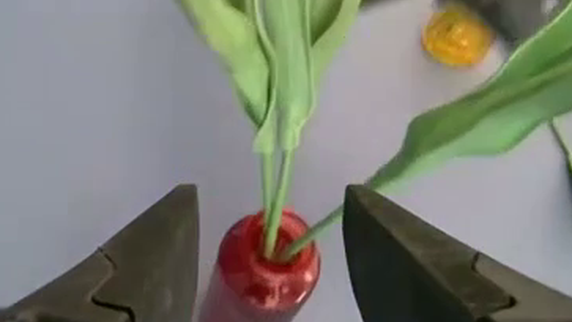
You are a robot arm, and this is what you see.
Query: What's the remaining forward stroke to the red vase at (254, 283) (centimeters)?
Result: 9.6 centimeters from the fingertips.
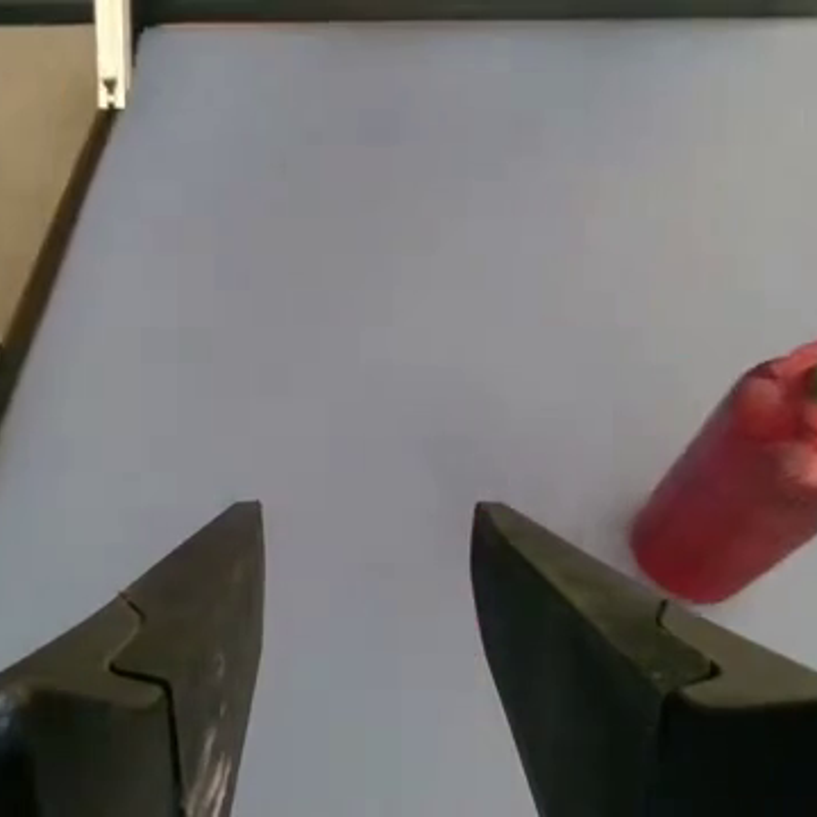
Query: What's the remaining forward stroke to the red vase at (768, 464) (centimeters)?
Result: 11.3 centimeters from the fingertips.
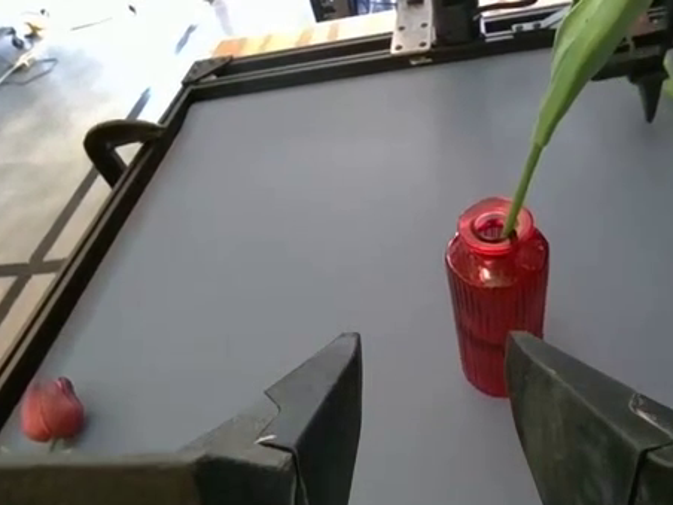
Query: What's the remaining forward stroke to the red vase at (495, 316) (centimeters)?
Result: 12.4 centimeters from the fingertips.
